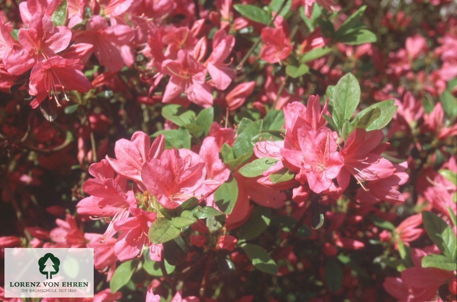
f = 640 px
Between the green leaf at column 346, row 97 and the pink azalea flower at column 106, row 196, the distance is 6.6 inches.
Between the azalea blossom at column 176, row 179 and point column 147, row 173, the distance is 0.8 inches.
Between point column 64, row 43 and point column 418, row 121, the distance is 13.5 inches.
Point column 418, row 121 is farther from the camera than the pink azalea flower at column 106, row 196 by 8.2 inches.
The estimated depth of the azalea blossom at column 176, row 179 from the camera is 15.7 inches.
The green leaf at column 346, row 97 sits 16.7 inches from the camera.
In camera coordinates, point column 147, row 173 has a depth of 15.2 inches.
